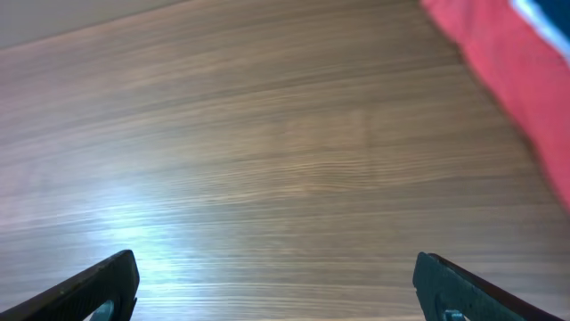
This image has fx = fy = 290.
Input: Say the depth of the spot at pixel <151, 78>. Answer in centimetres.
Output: 44 cm
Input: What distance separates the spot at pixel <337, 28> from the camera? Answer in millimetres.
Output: 403 mm
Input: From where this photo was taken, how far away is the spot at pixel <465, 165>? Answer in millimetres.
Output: 290 mm
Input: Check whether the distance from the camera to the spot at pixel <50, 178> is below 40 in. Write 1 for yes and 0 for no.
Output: 1
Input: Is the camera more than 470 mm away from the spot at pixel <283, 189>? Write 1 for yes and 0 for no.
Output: 0
